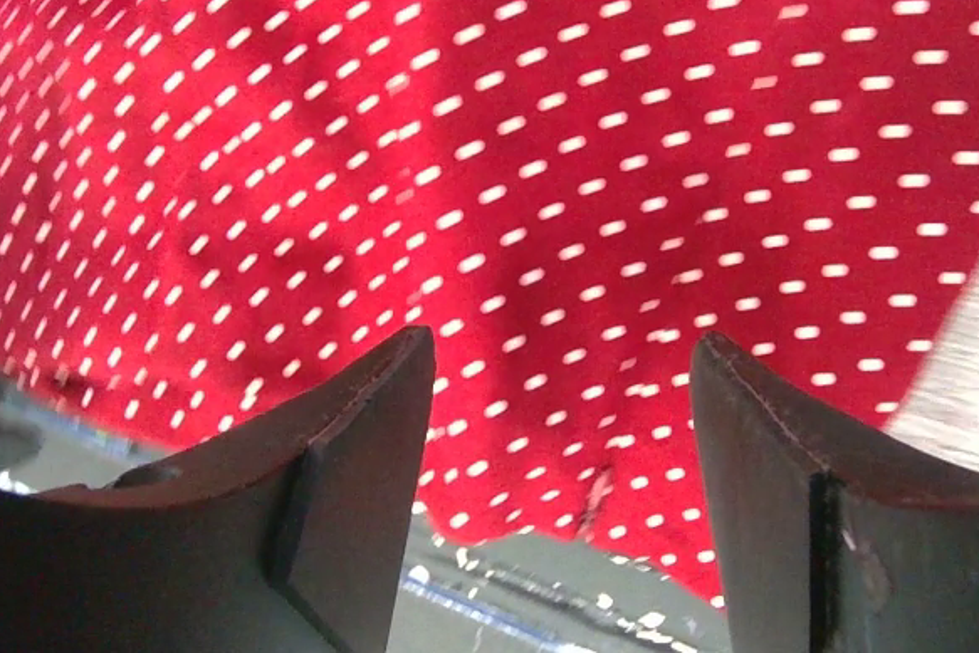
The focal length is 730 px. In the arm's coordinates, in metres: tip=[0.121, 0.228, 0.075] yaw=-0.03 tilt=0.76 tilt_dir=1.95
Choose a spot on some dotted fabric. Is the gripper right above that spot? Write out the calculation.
Dotted fabric: at (541, 133)
Where the gripper would land: (630, 291)
Offset right in the image ~ -0.025 m
Offset up in the image ~ 0.042 m
Image right, in the arm's axes = (cos(yaw), sin(yaw)) = (cos(-0.03), sin(-0.03)) = (1.000, -0.030)
Image up, in the arm's axes = (-sin(yaw), cos(yaw)) = (0.030, 1.000)
Move = offset right * image right + offset up * image up = -0.025 * (1.000, -0.030) + 0.042 * (0.030, 1.000) = (-0.024, 0.043) m
Goal = tip + move = (0.121, 0.228) + (-0.024, 0.043) = (0.097, 0.271) m
Length of the move = sqrt((-0.024)**2 + 0.043**2) = 0.049 m
Lined up (within 0.02 m)? 0.049 >= 0.02, so no
